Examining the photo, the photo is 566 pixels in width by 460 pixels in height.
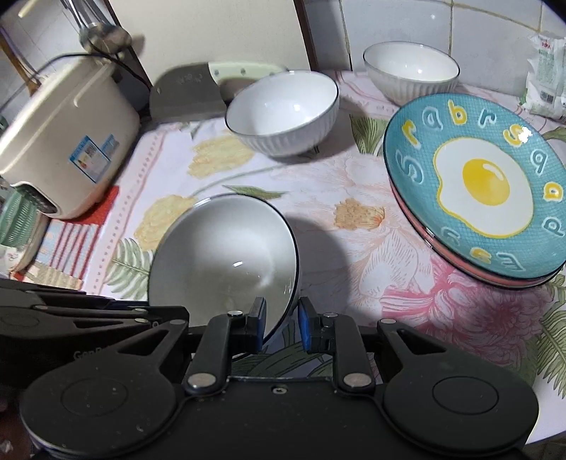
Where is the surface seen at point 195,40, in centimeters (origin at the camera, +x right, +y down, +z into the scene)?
(-11.5, -28.1, 26.7)

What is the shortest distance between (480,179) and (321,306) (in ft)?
0.589

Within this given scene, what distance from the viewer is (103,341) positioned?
80 mm

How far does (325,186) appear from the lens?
0.243 m

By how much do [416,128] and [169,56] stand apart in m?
0.350

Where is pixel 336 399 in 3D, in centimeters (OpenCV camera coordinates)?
(1.3, 3.5, 5.2)

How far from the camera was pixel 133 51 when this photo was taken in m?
0.283

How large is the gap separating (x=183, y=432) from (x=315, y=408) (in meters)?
0.028

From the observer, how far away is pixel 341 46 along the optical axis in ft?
0.939

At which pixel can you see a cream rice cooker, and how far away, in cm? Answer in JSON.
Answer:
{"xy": [67, 138], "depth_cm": 25.5}

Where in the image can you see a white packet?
(546, 77)

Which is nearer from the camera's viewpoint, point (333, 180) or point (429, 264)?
point (429, 264)

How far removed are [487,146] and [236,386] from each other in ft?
0.931

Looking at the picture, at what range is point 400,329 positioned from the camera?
8.4cm

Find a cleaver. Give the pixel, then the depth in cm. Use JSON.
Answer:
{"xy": [191, 93], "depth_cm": 33.0}

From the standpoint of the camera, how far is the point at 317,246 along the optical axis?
0.219m

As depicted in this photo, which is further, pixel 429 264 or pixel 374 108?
pixel 374 108

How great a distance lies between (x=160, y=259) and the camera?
17.5cm

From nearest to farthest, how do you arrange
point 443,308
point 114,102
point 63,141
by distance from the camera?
point 443,308, point 63,141, point 114,102

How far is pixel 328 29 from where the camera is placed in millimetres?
266
